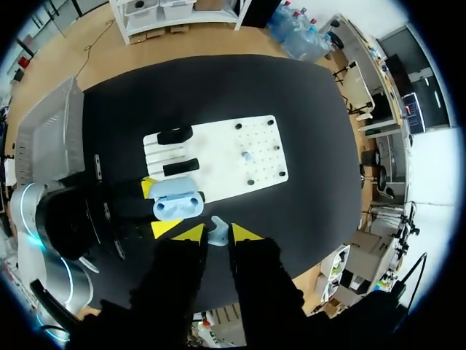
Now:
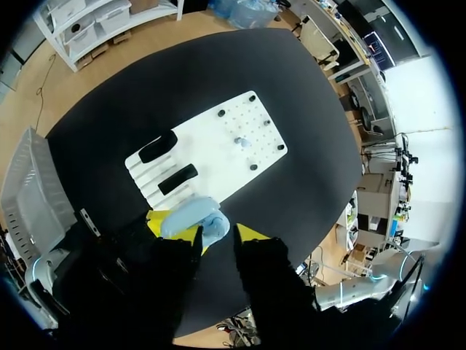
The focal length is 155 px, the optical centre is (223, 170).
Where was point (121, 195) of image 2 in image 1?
[129, 163]
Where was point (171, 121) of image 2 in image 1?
[194, 118]
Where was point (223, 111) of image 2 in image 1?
[240, 125]
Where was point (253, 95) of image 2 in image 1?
[272, 120]
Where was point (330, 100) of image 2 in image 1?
[346, 148]
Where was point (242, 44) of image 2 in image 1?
[279, 71]
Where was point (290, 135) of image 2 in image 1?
[294, 167]
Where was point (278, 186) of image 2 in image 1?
[268, 208]
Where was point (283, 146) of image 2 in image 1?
[284, 174]
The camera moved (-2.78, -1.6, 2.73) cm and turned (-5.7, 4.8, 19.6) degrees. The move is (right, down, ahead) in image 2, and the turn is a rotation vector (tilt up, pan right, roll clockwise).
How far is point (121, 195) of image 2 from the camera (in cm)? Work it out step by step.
Same point in image 1: (129, 163)
Lens distortion: too large to triangulate
Depth by eye: about 23.0 cm
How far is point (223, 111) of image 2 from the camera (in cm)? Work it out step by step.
Same point in image 1: (240, 125)
Lens distortion: small
Corrected for the turn = (240, 125) rotated by (5.7, -4.8, -19.6) degrees = (208, 107)
Disparity in x = 208 - 223 = -15 px
Pixels from centre = 208 - 223 = -15 px
Depth = (focal length * move right - pixels from centre * move ahead) / disparity = (155 * (-2.78) - (-15) * 2.73) / (-15) = (-430.9 - (-40.95)) / (-15) = -389.95 / (-15) = 26.0 cm
